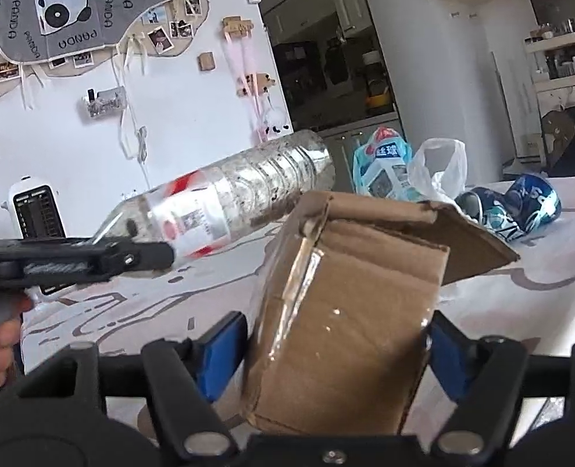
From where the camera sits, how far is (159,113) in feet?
4.487

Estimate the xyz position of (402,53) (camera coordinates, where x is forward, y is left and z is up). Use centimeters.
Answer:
(237.1, -66.4, 107.0)

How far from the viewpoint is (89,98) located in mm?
1194

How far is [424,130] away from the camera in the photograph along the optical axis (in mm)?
2441

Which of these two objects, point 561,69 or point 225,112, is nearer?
point 225,112

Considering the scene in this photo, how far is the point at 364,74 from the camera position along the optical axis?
2858 millimetres

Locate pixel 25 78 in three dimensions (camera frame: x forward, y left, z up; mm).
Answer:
(1092, 813, 453)

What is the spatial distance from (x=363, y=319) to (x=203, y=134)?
1.429 m

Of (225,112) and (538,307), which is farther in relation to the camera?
(225,112)

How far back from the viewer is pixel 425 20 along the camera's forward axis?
2.147m

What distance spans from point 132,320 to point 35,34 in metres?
1.100

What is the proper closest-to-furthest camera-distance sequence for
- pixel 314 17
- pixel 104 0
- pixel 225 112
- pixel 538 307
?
pixel 538 307 → pixel 104 0 → pixel 225 112 → pixel 314 17

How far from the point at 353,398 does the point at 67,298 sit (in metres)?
0.715

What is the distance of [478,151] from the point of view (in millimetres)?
2266

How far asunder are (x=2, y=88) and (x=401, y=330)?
1.372 m

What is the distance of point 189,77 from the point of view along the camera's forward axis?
1.416 metres

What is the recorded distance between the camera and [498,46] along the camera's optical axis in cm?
226.0

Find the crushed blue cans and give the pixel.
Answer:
(515,207)

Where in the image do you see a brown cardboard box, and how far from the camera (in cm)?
[352,321], 11.2 cm
